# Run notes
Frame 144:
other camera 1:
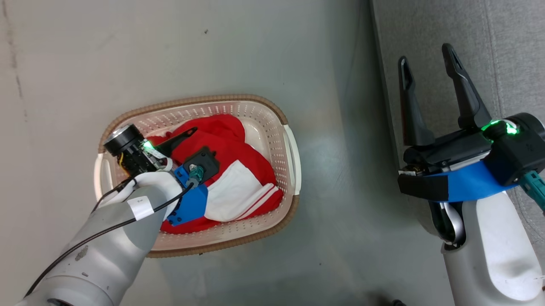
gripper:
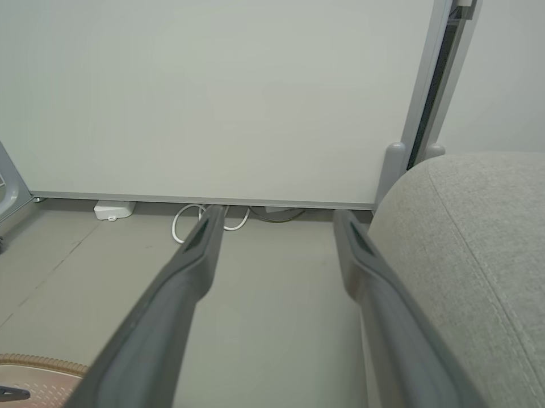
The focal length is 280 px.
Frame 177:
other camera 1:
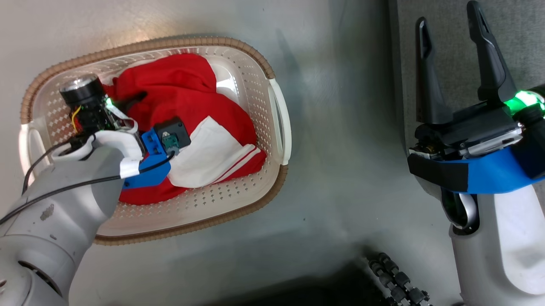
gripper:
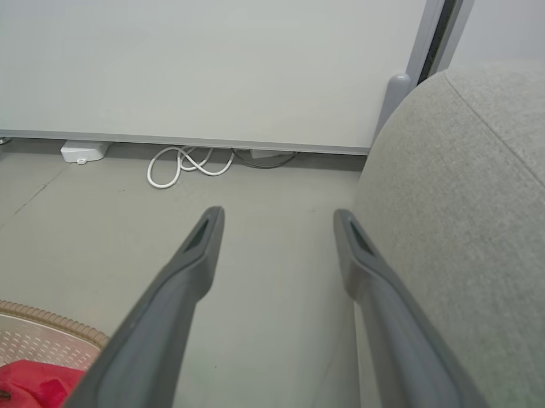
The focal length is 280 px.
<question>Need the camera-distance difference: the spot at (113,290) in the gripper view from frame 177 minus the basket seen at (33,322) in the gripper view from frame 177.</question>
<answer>Close to 7.5 inches.</answer>
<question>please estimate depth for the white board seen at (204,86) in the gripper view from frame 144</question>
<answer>It's roughly 21.8 inches from the lens.</answer>
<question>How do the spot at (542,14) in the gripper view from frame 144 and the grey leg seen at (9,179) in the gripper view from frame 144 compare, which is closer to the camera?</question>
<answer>The nearer one is the spot at (542,14) in the gripper view from frame 144.</answer>
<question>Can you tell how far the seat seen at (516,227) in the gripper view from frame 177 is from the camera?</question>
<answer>It's about 4.8 inches away.</answer>
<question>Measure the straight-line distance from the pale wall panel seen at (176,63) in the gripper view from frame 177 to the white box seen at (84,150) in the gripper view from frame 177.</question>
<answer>They're about 14.0 inches apart.</answer>
